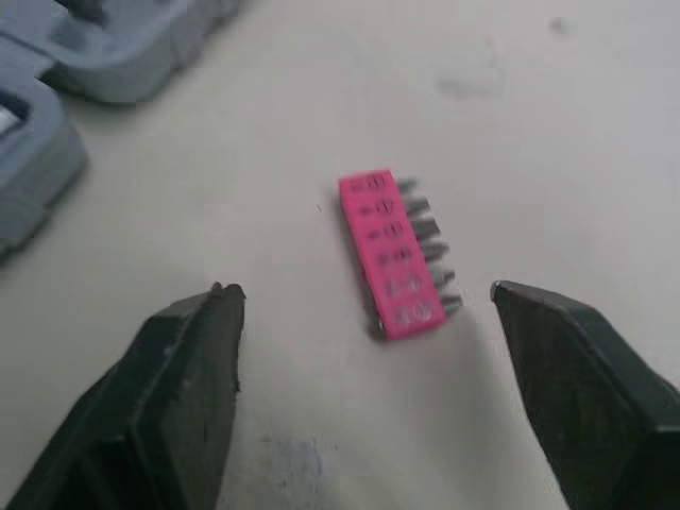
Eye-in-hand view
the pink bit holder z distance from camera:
11.5 cm
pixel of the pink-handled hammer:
not found
